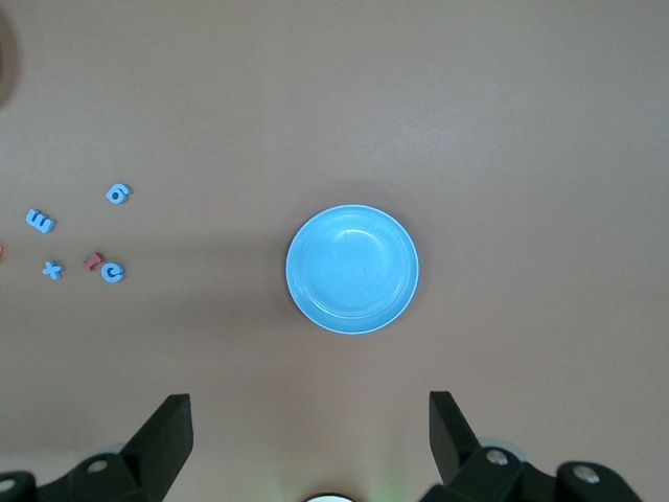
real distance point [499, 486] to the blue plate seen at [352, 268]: 21.0 inches
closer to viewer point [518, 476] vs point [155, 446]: point [518, 476]
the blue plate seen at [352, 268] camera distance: 24.6 inches
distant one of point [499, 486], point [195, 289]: point [195, 289]
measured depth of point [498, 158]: 23.4 inches
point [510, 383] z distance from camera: 25.8 inches
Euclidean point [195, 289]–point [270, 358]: 6.4 inches
